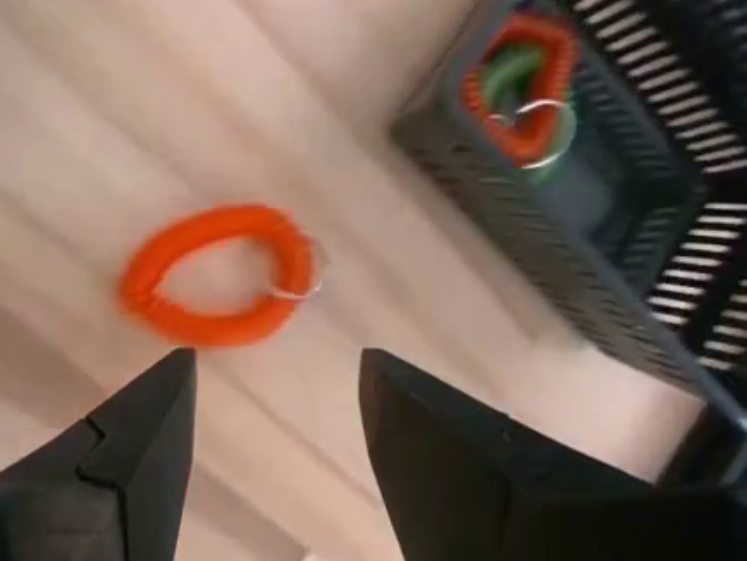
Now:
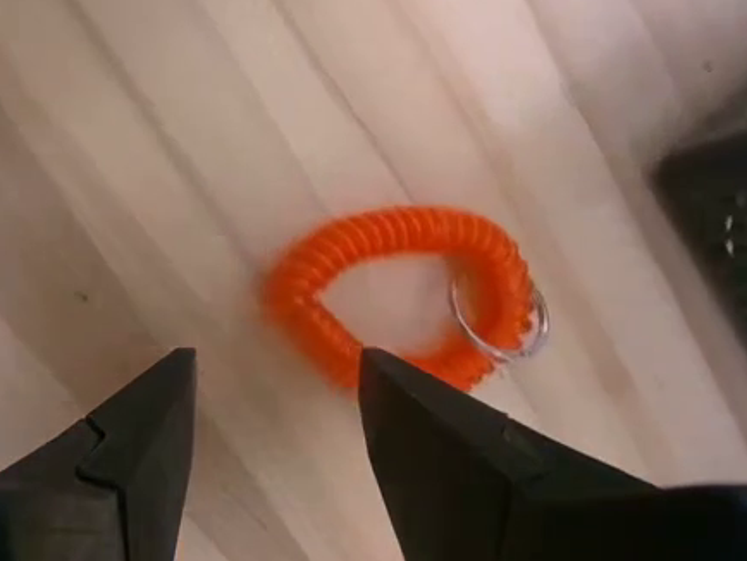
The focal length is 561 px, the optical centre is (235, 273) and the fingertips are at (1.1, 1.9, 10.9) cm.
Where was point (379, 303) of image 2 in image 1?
[202, 281]
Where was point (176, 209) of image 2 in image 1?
[38, 253]
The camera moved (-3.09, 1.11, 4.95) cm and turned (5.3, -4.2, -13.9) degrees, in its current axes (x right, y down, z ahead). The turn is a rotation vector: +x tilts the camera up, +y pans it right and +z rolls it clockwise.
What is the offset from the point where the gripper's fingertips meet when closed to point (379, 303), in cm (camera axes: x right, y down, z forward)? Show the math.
In image 1: (202, 281)
Lens distortion: small
Without the rotation = (202, 281) rotated by (-5.3, 4.2, 13.9) degrees = (235, 329)
Disparity in x = 235 - 379 = -144 px
Pixels from centre = 235 - 235 = 0 px
Depth = (focal length * move right - pixels from centre * move ahead) / disparity = (561 * (-3.09) - 0 * 4.95) / (-144) = (-1733.49 - 0) / (-144) = -1733.49 / (-144) = 12.0 cm
Right of the camera = (x - centre x) * depth / focal length = (379 - 235) * 12.0 / 561 = 3.1 cm
Down from the camera = (y - centre y) * depth / focal length = (303 - 273) * 12.0 / 561 = 0.6 cm
From the fingertips = (right, down, depth) - fingertips = (3.1, 0.6, 12.0) - (1.1, 1.9, 10.9) = (2.0, -1.3, 1.1) cm
Between the fingers? maybe
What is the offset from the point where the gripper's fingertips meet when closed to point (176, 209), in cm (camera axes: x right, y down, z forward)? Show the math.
In image 1: (38, 253)
Lens distortion: small
Without the rotation = (38, 253) rotated by (-5.3, 4.2, 13.9) degrees = (87, 264)
Disparity in x = 87 - 176 = -89 px
Pixels from centre = 87 - 235 = -148 px
Depth = (focal length * move right - pixels from centre * move ahead) / disparity = (561 * (-3.09) - (-148) * 4.95) / (-89) = (-1733.49 - (-732.6)) / (-89) = -1000.89 / (-89) = 11.2 cm
Right of the camera = (x - centre x) * depth / focal length = (176 - 235) * 11.2 / 561 = -1.2 cm
Down from the camera = (y - centre y) * depth / focal length = (209 - 273) * 11.2 / 561 = -1.3 cm
From the fingertips = (right, down, depth) - fingertips = (-1.2, -1.3, 11.2) - (1.1, 1.9, 10.9) = (-2.3, -3.2, 0.3) cm
Between the fingers? no
